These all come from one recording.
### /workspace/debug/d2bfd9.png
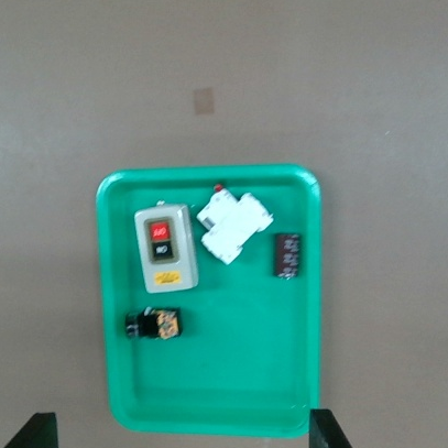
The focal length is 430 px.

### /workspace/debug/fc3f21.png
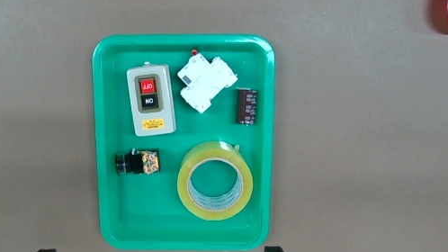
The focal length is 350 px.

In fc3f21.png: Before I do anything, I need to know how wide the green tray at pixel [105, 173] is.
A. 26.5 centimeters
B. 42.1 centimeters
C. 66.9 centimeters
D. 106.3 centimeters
A. 26.5 centimeters
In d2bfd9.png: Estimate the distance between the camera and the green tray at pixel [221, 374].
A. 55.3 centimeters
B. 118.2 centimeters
A. 55.3 centimeters
